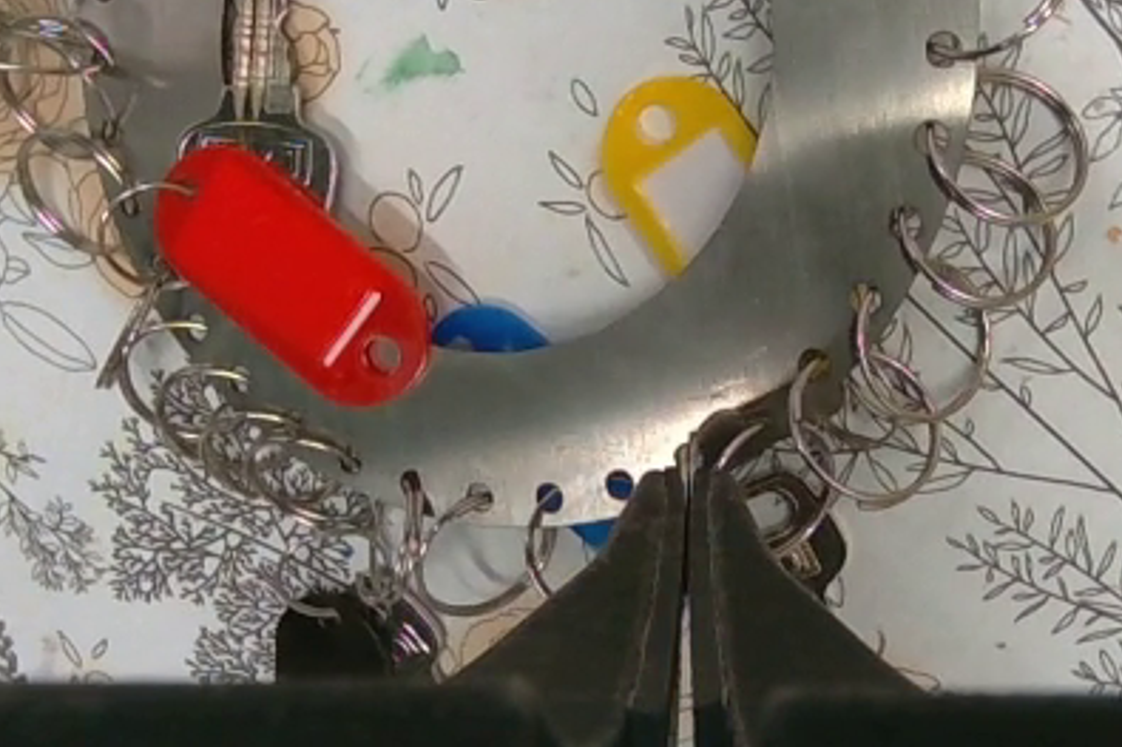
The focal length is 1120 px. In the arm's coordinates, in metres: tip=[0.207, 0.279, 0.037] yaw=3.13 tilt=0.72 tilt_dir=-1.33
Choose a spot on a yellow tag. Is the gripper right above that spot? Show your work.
Yellow tag: at (663, 117)
Spot straight below the gripper: (726, 453)
Offset right in the picture ≈ -0.009 m
Offset up in the picture ≈ 0.051 m
Picture right, in the arm's axes = (cos(yaw), sin(yaw)) = (cos(3.13), sin(3.13)) = (-1.000, 0.012)
Picture up, in the arm's axes = (-sin(yaw), cos(yaw)) = (-0.012, -1.000)
Move = offset right × picture right + offset up × picture up = -0.009 × (-1.000, 0.012) + 0.051 × (-0.012, -1.000) = (0.008, -0.051) m
Goal = tip + move = (0.207, 0.279) + (0.008, -0.051) = (0.215, 0.228) m
Distance to move = √(0.008² + (-0.051)²) = 0.052 m
Lined up (within 0.02 m)? 0.052 ≥ 0.02, so no
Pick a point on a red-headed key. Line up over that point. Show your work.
Red-headed key: at (248, 237)
Spot straight below the gripper: (726, 453)
Offset right in the picture ≈ -0.071 m
Offset up in the picture ≈ 0.033 m
Picture right, in the arm's axes = (cos(yaw), sin(yaw)) = (cos(3.13), sin(3.13)) = (-1.000, 0.012)
Picture up, in the arm's axes = (-sin(yaw), cos(yaw)) = (-0.012, -1.000)
Move = offset right × picture right + offset up × picture up = -0.071 × (-1.000, 0.012) + 0.033 × (-0.012, -1.000) = (0.071, -0.034) m
Goal = tip + move = (0.207, 0.279) + (0.071, -0.034) = (0.278, 0.245) m
Distance to move = √(0.071² + (-0.034)²) = 0.079 m
Already lined up (within 0.02 m)? 0.079 ≥ 0.02, so no
